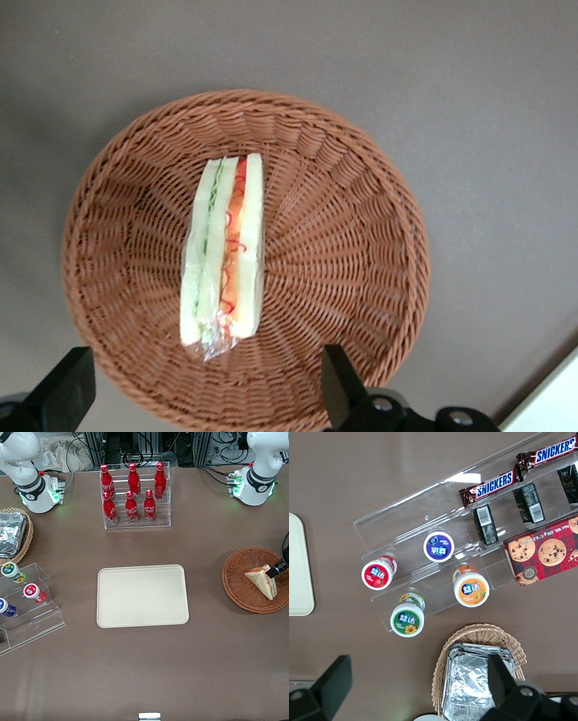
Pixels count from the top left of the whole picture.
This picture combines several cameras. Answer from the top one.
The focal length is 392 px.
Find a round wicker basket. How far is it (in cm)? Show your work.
Location: (337, 278)
Edge pixels: (100, 364), (387, 162)
Apparent size = √((387 - 100)² + (364 - 162)²) = 351 px
Real size ≈ 28.7 cm
Distance = focal length · real size / apparent size = 392 · 28.7 / 351 = 32.1 cm
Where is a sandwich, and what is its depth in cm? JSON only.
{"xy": [224, 252], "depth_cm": 26.8}
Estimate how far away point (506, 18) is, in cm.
30.9
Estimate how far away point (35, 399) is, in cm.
11.1
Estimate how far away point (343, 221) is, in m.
0.337
